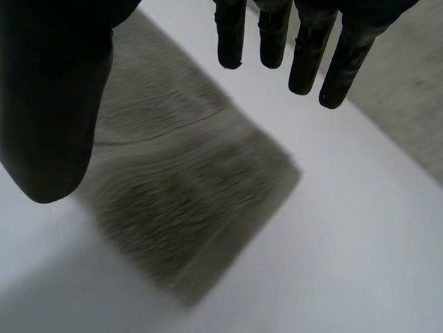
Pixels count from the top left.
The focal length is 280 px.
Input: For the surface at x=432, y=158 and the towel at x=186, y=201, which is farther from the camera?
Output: The surface at x=432, y=158
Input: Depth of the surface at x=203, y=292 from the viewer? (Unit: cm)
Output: 29.6 centimetres
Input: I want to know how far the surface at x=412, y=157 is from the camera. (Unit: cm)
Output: 57.8 centimetres
